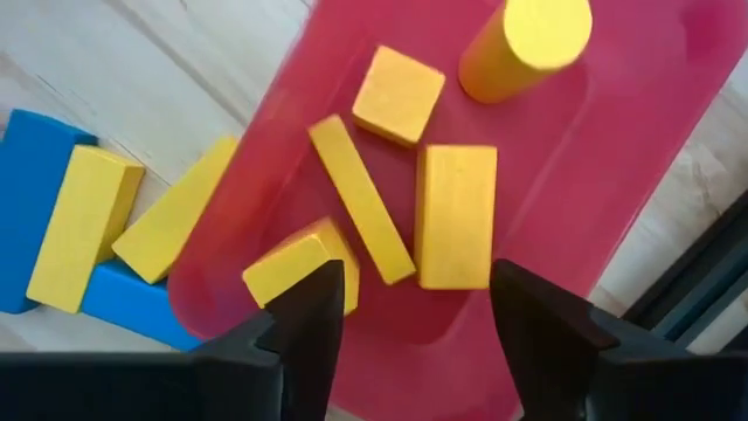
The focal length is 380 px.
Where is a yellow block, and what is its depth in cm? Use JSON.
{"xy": [102, 176], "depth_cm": 17.0}
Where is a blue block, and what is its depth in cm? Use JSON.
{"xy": [125, 302], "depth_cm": 17.6}
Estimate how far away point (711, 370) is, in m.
0.042
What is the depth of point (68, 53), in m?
0.177
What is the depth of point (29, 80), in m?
0.178
